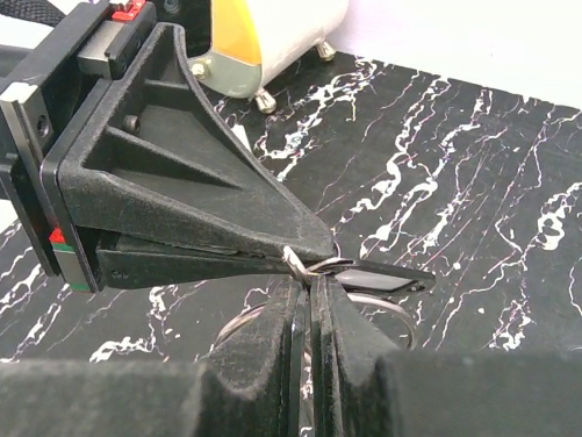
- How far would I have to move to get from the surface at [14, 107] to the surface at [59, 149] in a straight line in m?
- 0.016 meters
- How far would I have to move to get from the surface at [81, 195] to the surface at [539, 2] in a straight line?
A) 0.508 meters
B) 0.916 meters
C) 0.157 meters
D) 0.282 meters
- A) 0.508 meters
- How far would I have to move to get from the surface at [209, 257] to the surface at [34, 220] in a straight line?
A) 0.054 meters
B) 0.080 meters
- A) 0.054 meters
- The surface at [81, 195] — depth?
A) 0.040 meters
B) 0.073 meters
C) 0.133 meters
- C) 0.133 meters
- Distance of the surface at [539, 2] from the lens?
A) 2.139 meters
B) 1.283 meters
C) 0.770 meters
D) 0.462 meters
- D) 0.462 meters
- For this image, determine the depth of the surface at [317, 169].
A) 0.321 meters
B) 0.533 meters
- B) 0.533 meters
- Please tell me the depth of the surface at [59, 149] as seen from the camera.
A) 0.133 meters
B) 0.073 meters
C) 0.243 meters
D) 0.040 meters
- A) 0.133 meters
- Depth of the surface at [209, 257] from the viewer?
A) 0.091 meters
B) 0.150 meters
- B) 0.150 meters
